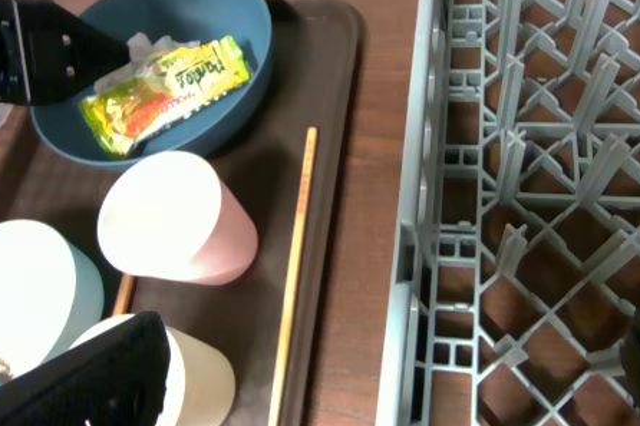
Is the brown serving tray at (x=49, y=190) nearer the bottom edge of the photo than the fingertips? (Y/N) N
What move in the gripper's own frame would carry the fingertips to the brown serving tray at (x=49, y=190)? left: 29.0 cm, down: 10.0 cm and forward: 28.0 cm
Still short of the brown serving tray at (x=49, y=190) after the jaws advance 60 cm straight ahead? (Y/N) N
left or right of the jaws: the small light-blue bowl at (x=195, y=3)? left
